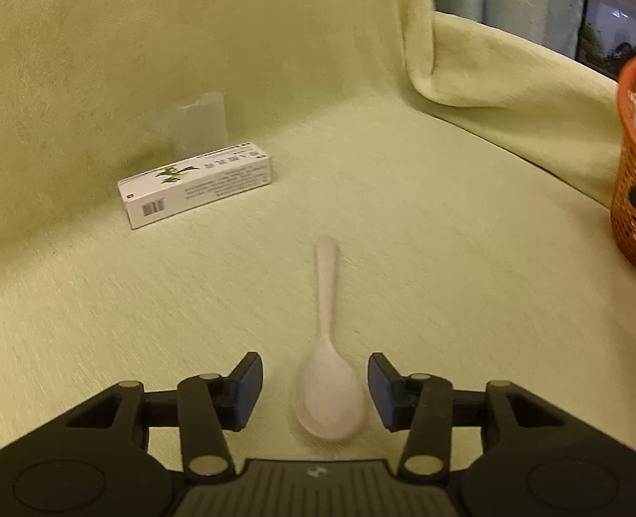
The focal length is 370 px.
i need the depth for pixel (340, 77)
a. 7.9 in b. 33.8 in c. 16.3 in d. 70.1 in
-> c.
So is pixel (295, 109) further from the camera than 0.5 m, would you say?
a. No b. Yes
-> a.
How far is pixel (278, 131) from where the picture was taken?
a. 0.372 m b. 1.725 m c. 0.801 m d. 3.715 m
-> a.
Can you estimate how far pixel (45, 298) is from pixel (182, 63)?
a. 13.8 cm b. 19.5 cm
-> b.
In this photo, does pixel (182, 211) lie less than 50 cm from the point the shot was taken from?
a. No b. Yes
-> b.
